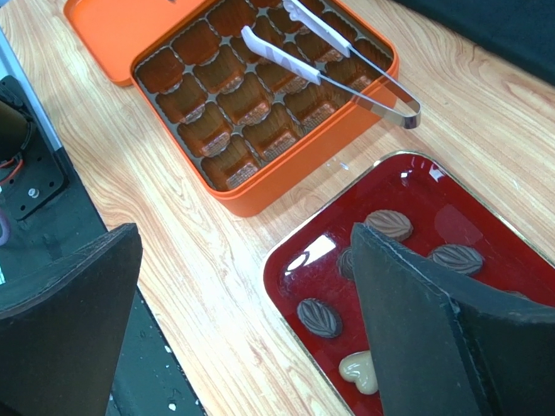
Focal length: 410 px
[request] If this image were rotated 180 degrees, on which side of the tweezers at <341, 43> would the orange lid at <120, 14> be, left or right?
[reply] Right
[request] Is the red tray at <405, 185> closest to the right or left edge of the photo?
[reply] Right
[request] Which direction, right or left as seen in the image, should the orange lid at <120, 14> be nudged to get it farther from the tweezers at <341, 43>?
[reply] Left
